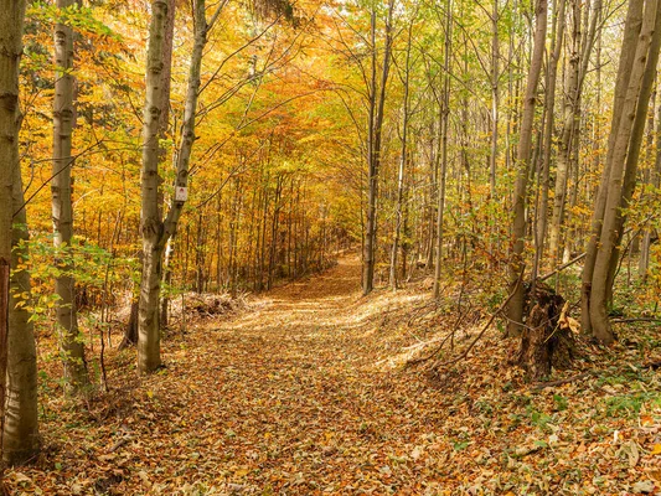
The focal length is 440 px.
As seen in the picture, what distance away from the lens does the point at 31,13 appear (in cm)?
450

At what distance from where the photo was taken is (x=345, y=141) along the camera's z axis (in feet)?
59.1

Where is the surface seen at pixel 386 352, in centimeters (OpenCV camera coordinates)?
(108, 202, 846)

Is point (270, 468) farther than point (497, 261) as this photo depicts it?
No

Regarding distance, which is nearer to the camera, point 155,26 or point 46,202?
point 155,26

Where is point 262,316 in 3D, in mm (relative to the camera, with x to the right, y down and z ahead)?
(-2234, 2253, 14378)

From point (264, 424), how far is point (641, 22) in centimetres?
705

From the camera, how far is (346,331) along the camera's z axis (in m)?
11.4

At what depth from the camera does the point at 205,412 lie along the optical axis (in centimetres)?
597

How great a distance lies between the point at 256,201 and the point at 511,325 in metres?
16.3

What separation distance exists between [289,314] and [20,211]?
445 inches

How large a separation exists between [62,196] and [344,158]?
44.5 feet

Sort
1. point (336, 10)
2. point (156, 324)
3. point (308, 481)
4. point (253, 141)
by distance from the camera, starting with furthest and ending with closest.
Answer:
point (253, 141)
point (336, 10)
point (156, 324)
point (308, 481)

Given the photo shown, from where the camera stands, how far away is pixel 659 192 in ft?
16.1

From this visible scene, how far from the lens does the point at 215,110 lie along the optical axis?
44.9 feet

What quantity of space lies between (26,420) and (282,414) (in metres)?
3.02

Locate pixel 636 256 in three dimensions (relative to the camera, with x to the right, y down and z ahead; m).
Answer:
(12.73, 0.33, 18.23)

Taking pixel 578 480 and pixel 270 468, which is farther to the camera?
pixel 270 468

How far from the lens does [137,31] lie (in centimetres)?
1119

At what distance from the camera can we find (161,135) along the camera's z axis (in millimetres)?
8215

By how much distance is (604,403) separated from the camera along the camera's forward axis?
439 centimetres

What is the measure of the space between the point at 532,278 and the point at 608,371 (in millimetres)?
1458

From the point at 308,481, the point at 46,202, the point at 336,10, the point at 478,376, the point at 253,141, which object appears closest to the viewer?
the point at 308,481
